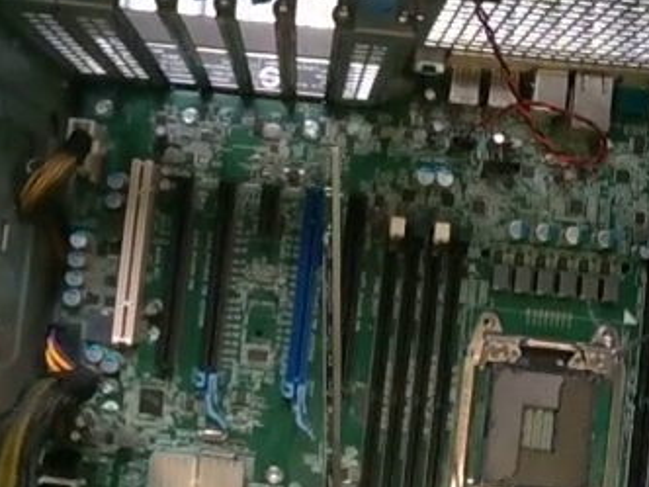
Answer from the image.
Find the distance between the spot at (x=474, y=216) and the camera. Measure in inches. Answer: Estimated at 14.7 inches.
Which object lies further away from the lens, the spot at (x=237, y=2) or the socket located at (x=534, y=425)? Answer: Looks like the socket located at (x=534, y=425).
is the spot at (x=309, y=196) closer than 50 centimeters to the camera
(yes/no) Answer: Yes.
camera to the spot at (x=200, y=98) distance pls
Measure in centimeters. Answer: About 37.1 centimeters.
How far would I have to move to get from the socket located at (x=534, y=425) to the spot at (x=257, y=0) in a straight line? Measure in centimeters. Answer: Roughly 23.5 centimeters.
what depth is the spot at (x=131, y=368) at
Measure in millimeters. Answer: Looks like 363 millimeters.
